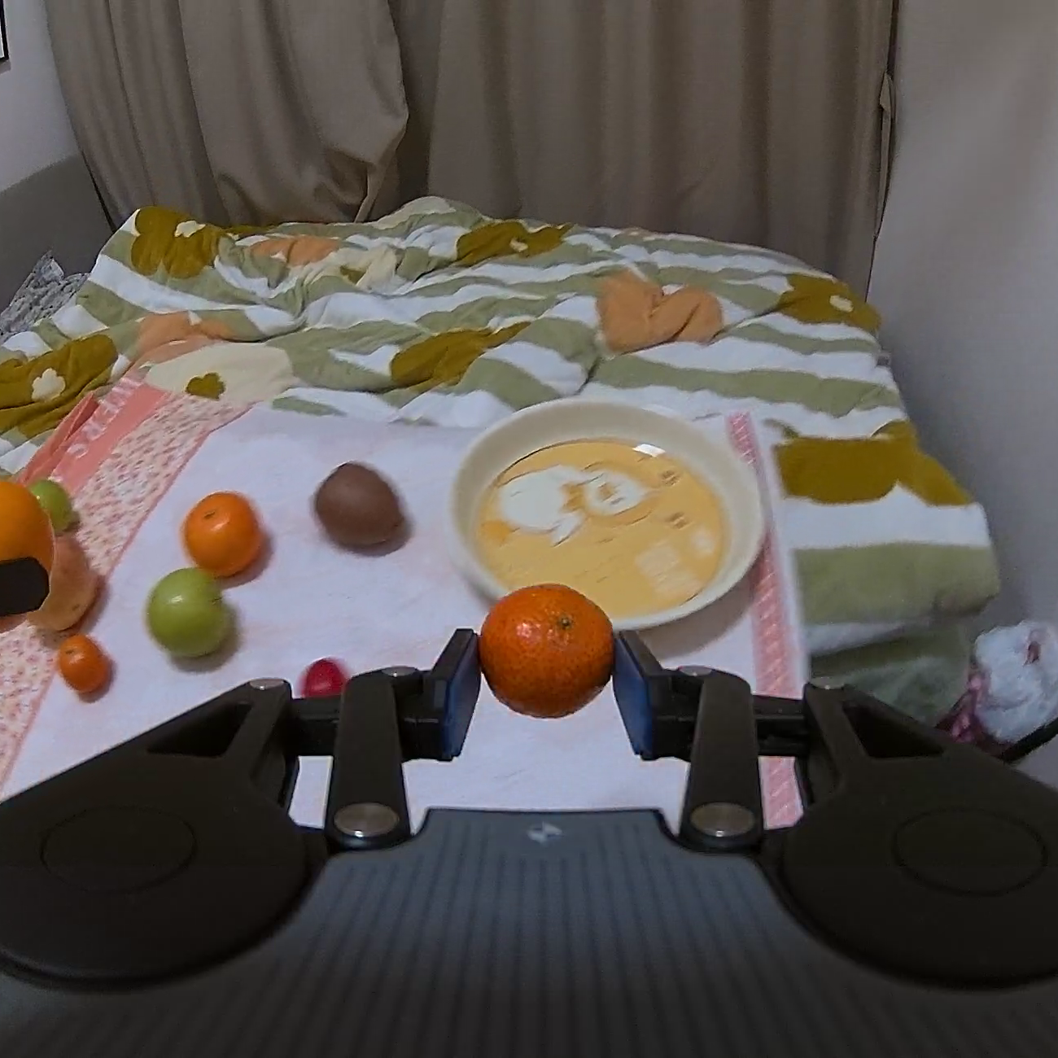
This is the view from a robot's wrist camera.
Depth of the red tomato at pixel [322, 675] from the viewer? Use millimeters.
The range from the camera to the red tomato at pixel [322, 675] is 300 mm.

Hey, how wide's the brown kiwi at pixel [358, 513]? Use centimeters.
Width-wise, the brown kiwi at pixel [358, 513] comes in at 5.6 cm.

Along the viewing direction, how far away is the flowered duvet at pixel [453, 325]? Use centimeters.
The distance between the lens and the flowered duvet at pixel [453, 325] is 97.4 cm.

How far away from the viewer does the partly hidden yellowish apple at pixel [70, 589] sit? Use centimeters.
In camera coordinates, the partly hidden yellowish apple at pixel [70, 589] has a depth of 32.2 cm.

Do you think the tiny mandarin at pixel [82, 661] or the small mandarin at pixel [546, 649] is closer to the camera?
The nearer to the camera, of the tiny mandarin at pixel [82, 661] and the small mandarin at pixel [546, 649], is the small mandarin.

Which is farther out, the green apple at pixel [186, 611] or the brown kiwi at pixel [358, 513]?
Seen from the camera, of the green apple at pixel [186, 611] and the brown kiwi at pixel [358, 513] the further one is the brown kiwi.

